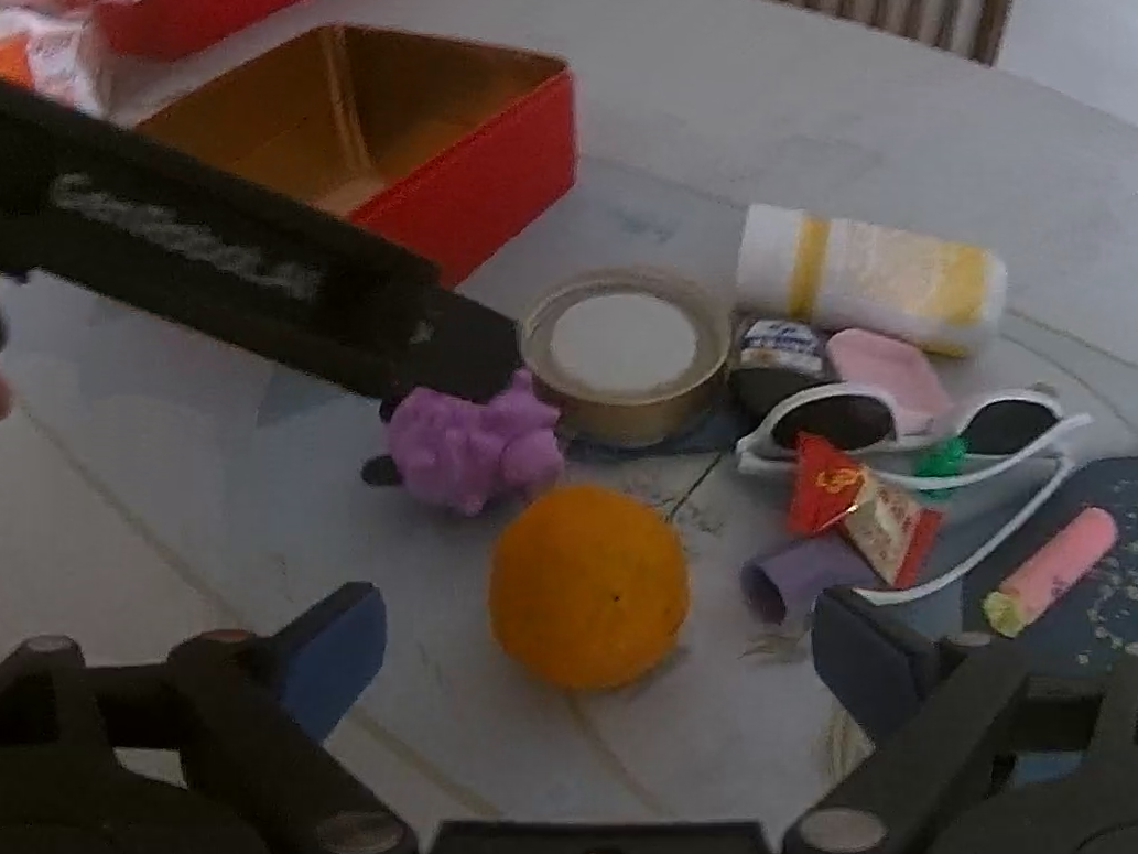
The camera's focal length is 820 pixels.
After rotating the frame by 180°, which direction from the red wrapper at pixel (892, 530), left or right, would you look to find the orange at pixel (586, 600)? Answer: Right.
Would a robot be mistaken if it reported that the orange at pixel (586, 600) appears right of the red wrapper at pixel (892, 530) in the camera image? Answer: Yes.
